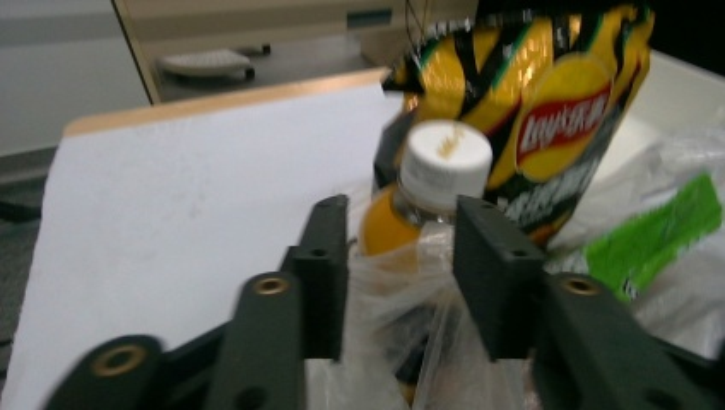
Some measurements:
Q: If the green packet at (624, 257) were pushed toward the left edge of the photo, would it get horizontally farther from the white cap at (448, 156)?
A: No.
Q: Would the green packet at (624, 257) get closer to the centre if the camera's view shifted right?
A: Yes.
